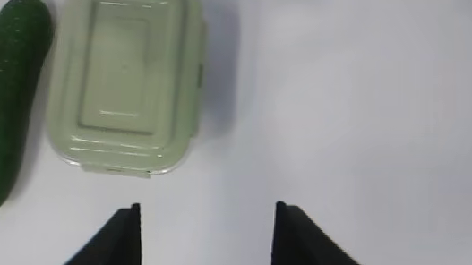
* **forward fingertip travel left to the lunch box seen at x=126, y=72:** 8 inches.
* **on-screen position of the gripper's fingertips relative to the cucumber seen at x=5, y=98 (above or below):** Below.
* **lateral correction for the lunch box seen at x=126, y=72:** Left.
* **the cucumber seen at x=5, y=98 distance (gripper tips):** 10 inches.
